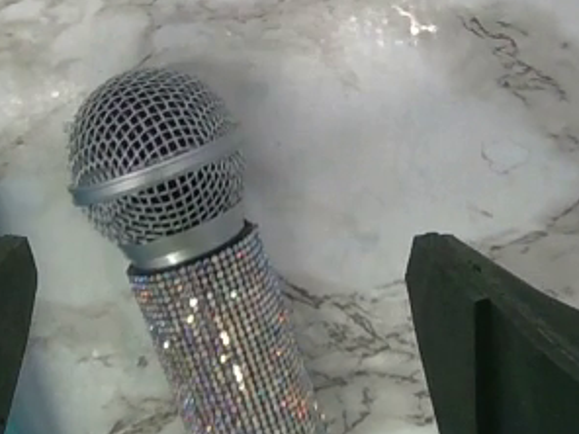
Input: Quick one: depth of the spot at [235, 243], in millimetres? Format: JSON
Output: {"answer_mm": 210}
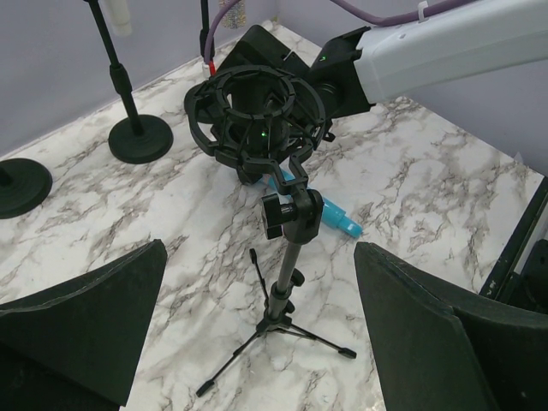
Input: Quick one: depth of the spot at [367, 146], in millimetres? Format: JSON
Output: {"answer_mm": 639}
